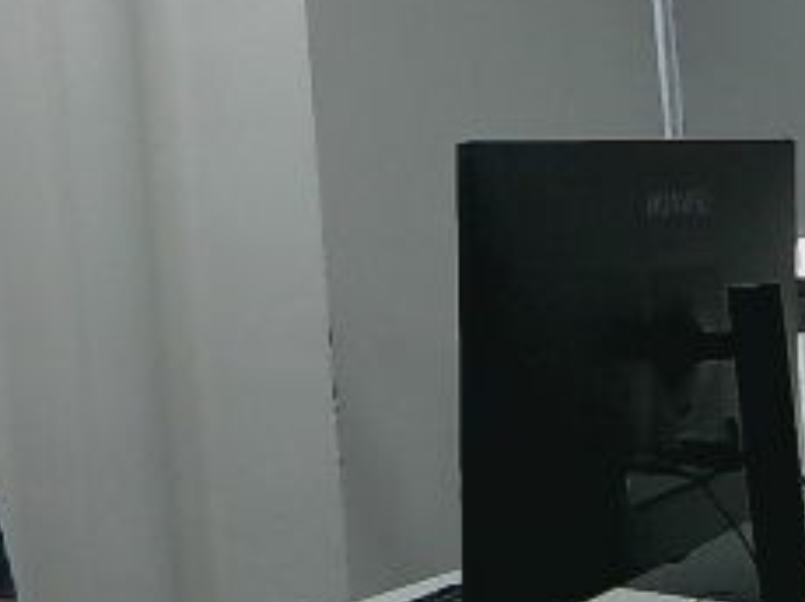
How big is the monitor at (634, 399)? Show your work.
Real size ≈ 32.1 cm
Edges: (632, 143), (637, 584)
Apparent size = √((637 − 632)² + (584 − 143)²) = 441 px
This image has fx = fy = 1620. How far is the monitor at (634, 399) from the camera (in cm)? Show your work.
Distance from the camera = focal length × real size / apparent size = 1620 × 32.1 / 441 = 117.9 cm
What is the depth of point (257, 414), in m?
2.558
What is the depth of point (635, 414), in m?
1.179
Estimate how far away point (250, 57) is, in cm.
253.7
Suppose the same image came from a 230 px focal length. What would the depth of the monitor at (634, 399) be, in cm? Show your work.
Distance from the camera = focal length × real size / apparent size = 230 × 32.1 / 441 = 16.7 cm
